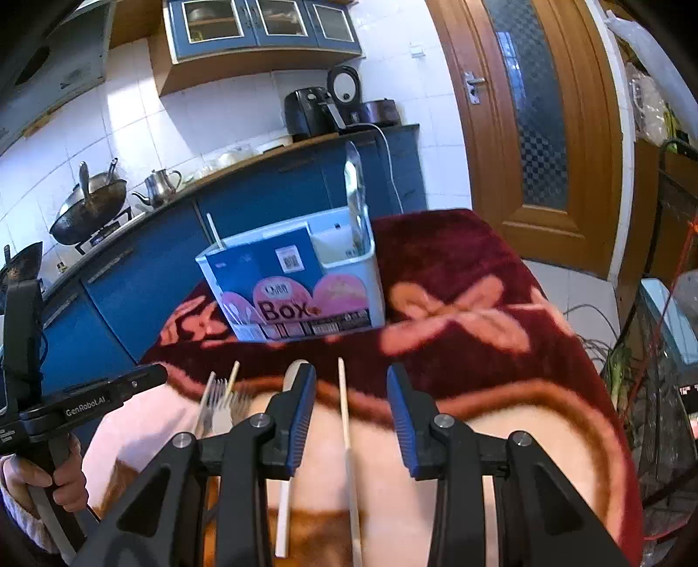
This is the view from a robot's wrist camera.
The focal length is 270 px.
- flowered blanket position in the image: x=458, y=315
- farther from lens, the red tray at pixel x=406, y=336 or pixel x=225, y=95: can't see any red tray
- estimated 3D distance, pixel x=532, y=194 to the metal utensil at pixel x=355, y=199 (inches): 51.4
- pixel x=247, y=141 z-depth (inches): 43.2
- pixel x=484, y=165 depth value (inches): 44.3
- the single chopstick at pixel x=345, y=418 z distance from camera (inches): 7.5
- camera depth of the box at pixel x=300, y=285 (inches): 9.7
